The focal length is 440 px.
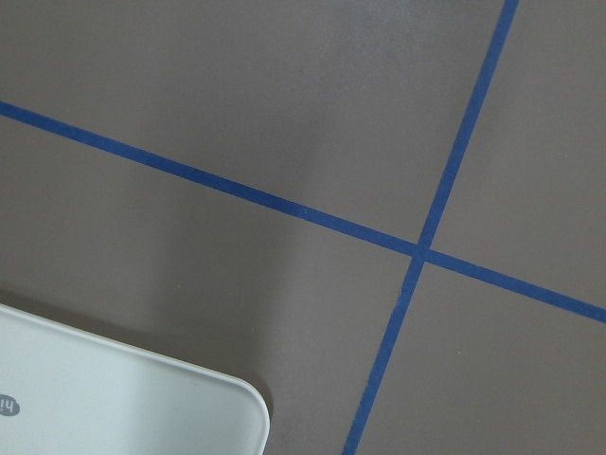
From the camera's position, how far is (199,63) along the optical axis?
329 millimetres

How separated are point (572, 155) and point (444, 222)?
108 mm

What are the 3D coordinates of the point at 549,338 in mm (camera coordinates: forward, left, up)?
(336, -190, -87)

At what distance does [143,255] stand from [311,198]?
0.137 m

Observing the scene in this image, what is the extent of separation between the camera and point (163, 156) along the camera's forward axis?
33.3 cm

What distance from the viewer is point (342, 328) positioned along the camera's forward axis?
337 mm

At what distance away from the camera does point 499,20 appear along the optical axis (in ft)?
1.067

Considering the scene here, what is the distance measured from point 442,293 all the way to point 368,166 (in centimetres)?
11.2

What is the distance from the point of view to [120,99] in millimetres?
331

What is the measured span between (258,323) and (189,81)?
0.192 metres

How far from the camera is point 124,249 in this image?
1.102 ft

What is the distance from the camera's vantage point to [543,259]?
33.3 cm

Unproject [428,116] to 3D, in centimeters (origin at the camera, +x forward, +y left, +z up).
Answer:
(32.9, -9.4, 8.3)

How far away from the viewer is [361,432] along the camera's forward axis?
0.340 metres

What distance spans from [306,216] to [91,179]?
0.167 metres

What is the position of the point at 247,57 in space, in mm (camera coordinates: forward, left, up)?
(328, 42, 127)

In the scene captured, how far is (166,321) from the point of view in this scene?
1.109ft

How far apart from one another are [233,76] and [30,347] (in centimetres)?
26.1
